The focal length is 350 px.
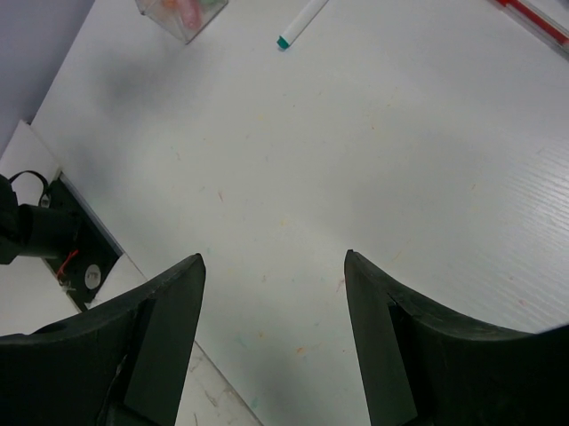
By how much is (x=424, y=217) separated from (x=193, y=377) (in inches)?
9.74

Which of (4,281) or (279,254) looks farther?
(4,281)

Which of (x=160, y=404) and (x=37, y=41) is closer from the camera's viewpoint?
(x=160, y=404)

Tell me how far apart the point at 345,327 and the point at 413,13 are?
0.849 feet

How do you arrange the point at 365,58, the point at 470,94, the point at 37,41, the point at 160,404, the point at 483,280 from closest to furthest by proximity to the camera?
1. the point at 160,404
2. the point at 483,280
3. the point at 470,94
4. the point at 365,58
5. the point at 37,41

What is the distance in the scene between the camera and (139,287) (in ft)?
0.346

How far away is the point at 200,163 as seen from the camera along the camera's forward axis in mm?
372

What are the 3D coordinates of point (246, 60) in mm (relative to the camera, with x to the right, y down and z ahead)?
(-42, -163, 367)

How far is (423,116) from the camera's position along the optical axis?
266 mm

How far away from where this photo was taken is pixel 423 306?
0.088m

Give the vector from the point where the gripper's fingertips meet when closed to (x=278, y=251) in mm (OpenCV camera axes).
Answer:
(-1, 12, 157)

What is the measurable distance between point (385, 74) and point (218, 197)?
0.190 meters

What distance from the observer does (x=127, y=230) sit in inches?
16.13

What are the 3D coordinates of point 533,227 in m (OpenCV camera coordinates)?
(0.156, 0.008, 0.219)

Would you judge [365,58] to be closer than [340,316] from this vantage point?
No

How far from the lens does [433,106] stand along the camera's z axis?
264 mm

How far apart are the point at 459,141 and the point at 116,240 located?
1.228 ft

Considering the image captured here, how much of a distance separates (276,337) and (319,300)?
0.165 feet

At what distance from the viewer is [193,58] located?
0.409m

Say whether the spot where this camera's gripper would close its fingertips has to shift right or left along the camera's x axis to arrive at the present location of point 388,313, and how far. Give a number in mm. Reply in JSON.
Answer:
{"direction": "right", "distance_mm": 30}

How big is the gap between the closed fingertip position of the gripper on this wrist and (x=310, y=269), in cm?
14.4

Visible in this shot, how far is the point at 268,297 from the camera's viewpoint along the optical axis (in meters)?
0.303

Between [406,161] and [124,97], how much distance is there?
0.383 metres

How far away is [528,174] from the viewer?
226 millimetres

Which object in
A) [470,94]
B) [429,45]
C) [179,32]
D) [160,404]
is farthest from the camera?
[179,32]

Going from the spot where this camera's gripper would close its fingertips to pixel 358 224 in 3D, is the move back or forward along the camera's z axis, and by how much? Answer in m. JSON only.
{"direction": "forward", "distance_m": 0.127}

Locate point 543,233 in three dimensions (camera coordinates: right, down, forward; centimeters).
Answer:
(16.0, 1.1, 21.6)
